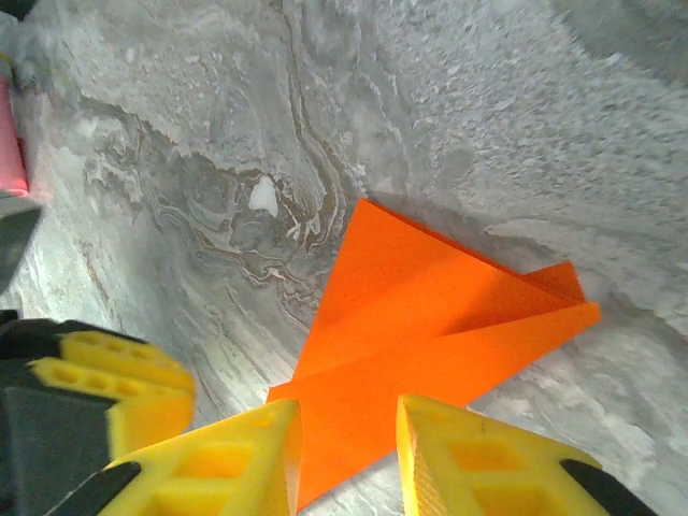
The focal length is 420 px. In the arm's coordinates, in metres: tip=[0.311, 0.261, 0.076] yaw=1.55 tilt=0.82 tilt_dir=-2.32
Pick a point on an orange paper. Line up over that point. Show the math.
Orange paper: at (421, 316)
Spot straight below the gripper: (457, 374)
Gap right in the image ~ -0.012 m
Gap up in the image ~ 0.019 m
Image right, in the arm's axes = (cos(yaw), sin(yaw)) = (cos(1.55), sin(1.55)) = (0.021, 1.000)
Image up, in the arm's axes = (-sin(yaw), cos(yaw)) = (-1.000, 0.021)
Move = gap right * image right + gap up * image up = -0.012 * (0.021, 1.000) + 0.019 * (-1.000, 0.021) = (-0.019, -0.012) m
Goal = tip + move = (0.311, 0.261) + (-0.019, -0.012) = (0.292, 0.249) m
Length of the move = sqrt((-0.019)**2 + (-0.012)**2) = 0.022 m
Lined up before moving (within 0.02 m)? 0.022 >= 0.02, so no
